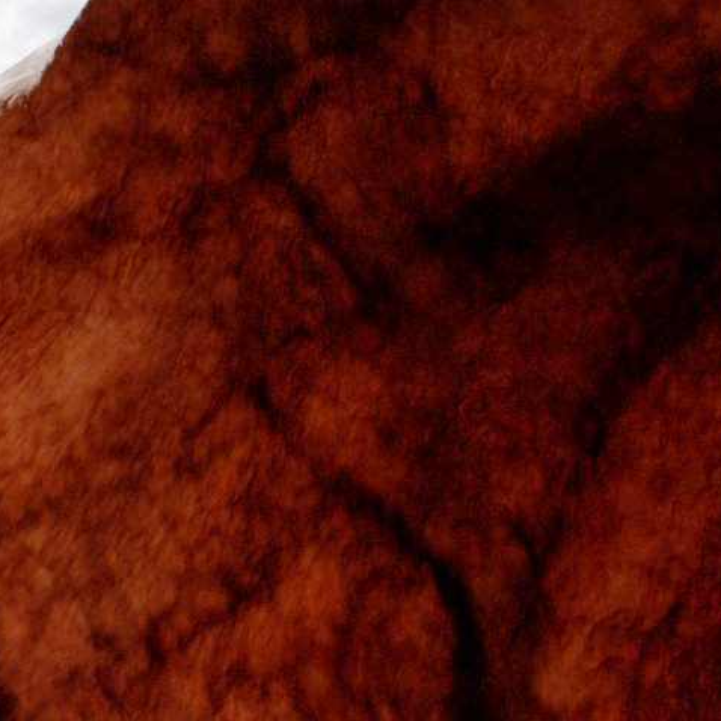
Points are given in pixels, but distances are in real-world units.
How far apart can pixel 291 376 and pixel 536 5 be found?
183 centimetres

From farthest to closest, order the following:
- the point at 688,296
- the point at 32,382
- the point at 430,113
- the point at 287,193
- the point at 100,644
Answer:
the point at 32,382, the point at 100,644, the point at 287,193, the point at 430,113, the point at 688,296

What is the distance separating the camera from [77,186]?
2796 mm

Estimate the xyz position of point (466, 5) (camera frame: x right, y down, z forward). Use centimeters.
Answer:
(42, -142, 188)

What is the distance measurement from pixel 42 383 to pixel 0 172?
4.56 feet

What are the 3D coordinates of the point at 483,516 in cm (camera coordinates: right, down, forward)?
(46, 59, 191)

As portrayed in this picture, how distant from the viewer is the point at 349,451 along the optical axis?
216cm

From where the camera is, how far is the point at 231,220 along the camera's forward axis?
2.60 meters

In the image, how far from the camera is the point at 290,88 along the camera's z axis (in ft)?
7.52

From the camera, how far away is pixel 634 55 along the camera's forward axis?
1748 millimetres

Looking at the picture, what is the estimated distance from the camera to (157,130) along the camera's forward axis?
2710 millimetres

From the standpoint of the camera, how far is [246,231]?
2.53 meters

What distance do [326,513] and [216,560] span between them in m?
0.64

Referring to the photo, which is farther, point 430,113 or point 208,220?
point 208,220

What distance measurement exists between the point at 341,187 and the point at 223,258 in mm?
864

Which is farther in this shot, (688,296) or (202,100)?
(202,100)

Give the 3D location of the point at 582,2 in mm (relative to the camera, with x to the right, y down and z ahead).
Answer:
(815, -1321, 1764)

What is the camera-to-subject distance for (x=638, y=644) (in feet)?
5.37

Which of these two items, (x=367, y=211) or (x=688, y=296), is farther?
(x=367, y=211)

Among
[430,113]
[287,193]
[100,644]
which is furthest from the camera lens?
[100,644]

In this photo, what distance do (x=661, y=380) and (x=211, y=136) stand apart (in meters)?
2.51

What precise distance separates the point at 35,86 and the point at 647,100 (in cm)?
344

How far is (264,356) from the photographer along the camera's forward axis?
2.47 m
